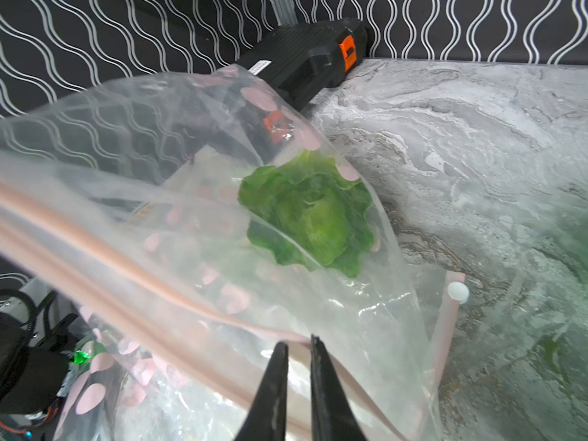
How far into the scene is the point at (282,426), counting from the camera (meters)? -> ~0.070 meters
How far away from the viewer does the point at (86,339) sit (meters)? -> ~0.358 meters
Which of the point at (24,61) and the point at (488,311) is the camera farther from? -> the point at (24,61)
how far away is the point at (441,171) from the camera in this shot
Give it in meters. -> ~0.317 meters
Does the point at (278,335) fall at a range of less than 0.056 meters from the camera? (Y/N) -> N
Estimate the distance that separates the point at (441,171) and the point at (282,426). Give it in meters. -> ~0.336 meters
